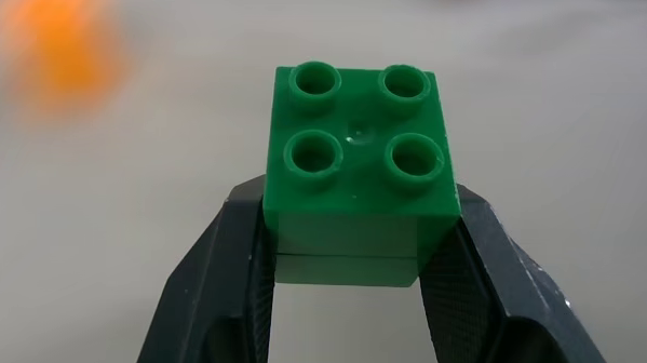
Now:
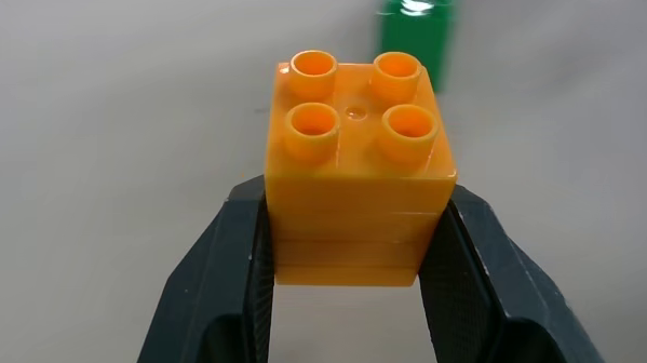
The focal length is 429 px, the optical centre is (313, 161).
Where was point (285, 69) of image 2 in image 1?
moved
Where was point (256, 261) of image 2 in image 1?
on the gripper
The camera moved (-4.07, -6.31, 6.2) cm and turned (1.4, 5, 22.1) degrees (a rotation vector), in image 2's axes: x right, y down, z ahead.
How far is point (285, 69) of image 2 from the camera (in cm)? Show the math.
Match in image 1: it moved, so can't triangulate
Depth by eye ≈ 9.1 cm
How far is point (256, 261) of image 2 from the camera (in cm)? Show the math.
Match in image 1: it moves with the camera, so can't triangulate
Depth by eye ≈ 6.9 cm
